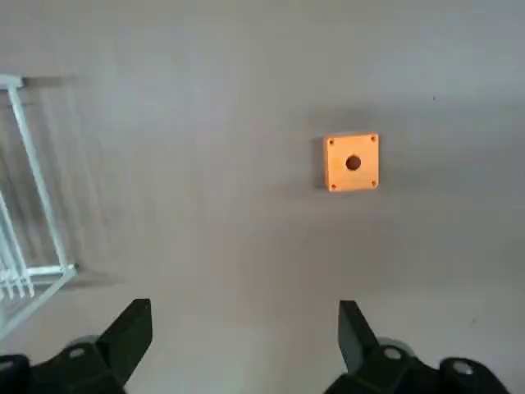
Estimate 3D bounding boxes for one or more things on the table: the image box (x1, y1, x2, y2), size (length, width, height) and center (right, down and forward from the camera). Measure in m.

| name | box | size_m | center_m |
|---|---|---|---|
| orange square box | [323, 134, 379, 192] | [0.078, 0.077, 0.028] | [0.127, -0.052, 0.466] |

